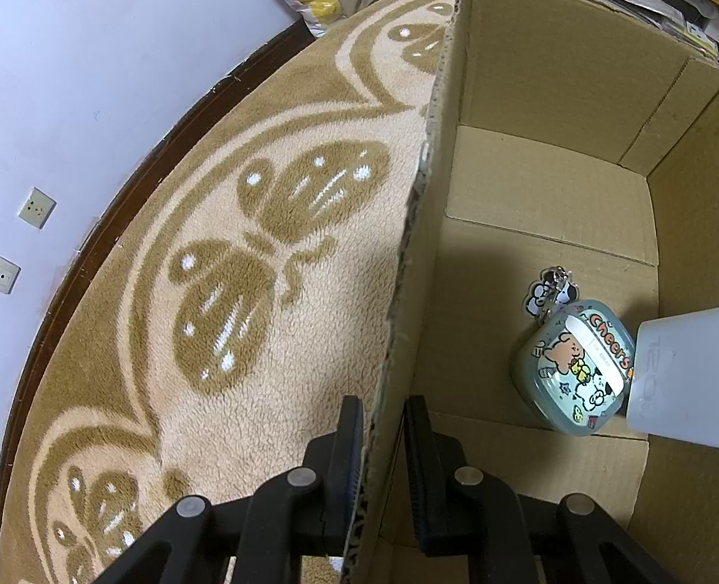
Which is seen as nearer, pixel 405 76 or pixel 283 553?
pixel 283 553

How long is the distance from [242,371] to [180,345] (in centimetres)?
5.6

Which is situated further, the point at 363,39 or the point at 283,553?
the point at 363,39

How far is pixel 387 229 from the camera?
0.21 m

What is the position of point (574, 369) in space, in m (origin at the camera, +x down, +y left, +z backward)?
(0.032, -0.091, -0.132)

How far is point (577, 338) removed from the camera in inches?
5.33

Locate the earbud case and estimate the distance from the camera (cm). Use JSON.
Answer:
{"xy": [574, 374], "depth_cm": 13.2}

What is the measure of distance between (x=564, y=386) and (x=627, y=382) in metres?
0.03

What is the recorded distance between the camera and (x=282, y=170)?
0.830ft

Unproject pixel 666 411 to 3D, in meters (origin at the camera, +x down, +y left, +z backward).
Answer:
(0.045, -0.119, -0.098)

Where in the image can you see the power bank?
(700, 377)

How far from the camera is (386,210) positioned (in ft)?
0.72

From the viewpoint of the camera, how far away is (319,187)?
0.24m

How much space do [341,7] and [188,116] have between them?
541 millimetres

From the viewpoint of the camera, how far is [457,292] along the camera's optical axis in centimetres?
17.9

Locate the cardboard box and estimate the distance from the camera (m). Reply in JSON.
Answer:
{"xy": [553, 124], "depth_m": 0.176}

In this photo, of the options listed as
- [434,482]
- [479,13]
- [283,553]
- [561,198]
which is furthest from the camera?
[561,198]

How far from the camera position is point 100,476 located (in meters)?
0.20

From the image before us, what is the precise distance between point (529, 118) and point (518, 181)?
0.131 ft

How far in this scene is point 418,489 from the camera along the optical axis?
73 mm
